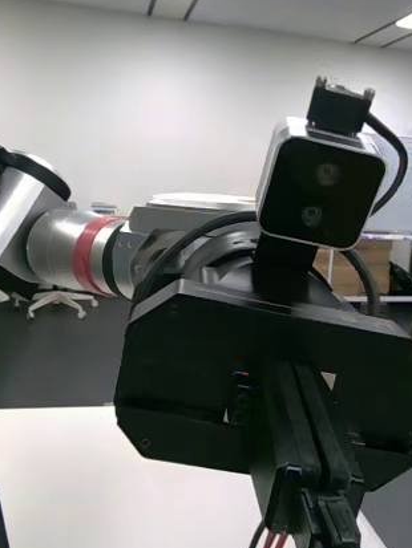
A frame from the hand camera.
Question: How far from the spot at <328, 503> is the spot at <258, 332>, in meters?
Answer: 0.071 m

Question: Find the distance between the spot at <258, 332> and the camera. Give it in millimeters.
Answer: 185 mm

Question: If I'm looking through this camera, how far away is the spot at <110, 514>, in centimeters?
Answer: 75.3 cm

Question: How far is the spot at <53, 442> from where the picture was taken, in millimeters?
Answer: 944 mm

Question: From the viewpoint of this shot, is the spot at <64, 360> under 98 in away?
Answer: no

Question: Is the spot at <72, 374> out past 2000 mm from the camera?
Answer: yes

